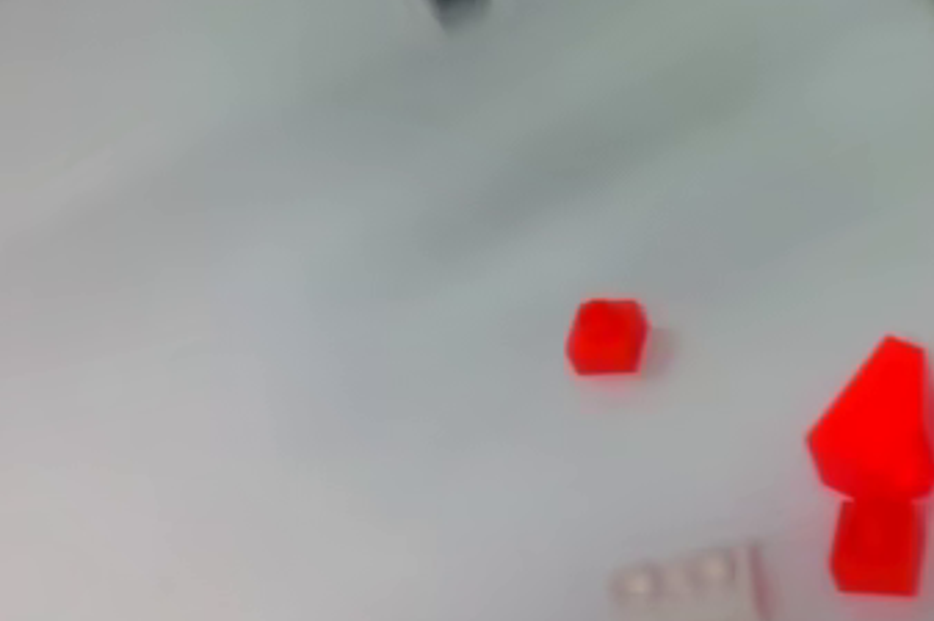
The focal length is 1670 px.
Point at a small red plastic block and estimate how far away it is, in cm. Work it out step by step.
Pixel: (874, 445)
Edges: (868, 361), (874, 490)
Span in the image = √((874 − 868)² + (490 − 361)²) = 129 px
Physical span ≈ 2.7 cm
Distance = focal length × physical span ÷ span in the image = 1670 × 2.7 ÷ 129 = 35.0 cm
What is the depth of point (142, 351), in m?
0.470
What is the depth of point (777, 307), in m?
0.400
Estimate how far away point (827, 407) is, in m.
0.372
